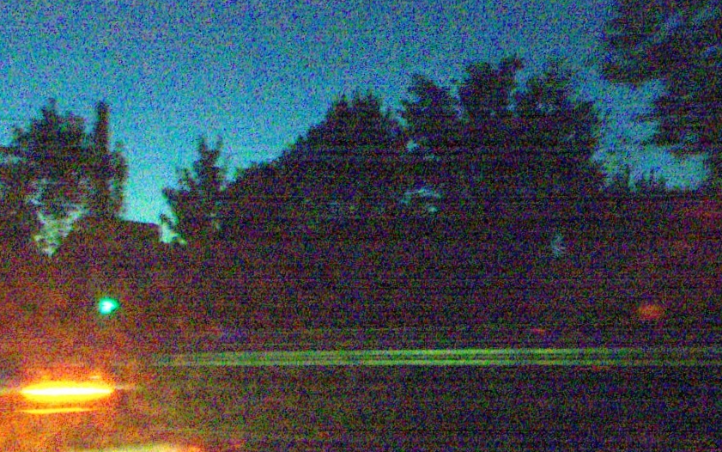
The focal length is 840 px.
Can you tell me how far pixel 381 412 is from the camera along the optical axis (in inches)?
618

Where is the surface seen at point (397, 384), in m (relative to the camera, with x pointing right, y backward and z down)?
(0.76, -16.87, 3.08)

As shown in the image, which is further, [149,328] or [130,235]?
[149,328]

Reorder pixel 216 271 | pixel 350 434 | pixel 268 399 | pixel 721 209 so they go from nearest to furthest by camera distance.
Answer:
pixel 350 434 → pixel 721 209 → pixel 268 399 → pixel 216 271

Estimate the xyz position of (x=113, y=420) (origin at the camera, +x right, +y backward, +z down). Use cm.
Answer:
(-140, -478, 106)

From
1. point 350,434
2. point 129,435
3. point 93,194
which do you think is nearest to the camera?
point 129,435

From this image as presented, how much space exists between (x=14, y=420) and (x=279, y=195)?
4599cm

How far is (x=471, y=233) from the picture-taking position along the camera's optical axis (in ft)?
146

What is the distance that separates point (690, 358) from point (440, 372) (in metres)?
7.46

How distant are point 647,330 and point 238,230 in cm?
1401

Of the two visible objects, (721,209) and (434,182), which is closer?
(721,209)

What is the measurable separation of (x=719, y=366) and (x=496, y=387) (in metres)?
4.43

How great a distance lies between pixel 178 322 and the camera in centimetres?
2477

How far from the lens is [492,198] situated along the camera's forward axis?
4495cm

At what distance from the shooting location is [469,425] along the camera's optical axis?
14353mm

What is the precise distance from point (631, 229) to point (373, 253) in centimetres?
1492

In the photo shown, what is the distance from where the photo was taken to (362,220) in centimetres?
4591

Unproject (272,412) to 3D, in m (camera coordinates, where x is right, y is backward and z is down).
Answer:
(-1.80, -17.09, 3.65)

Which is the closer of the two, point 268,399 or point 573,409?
point 573,409

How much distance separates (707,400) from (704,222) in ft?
16.7

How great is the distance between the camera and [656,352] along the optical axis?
13642 millimetres

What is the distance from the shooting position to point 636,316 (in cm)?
1711

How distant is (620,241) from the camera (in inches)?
1485
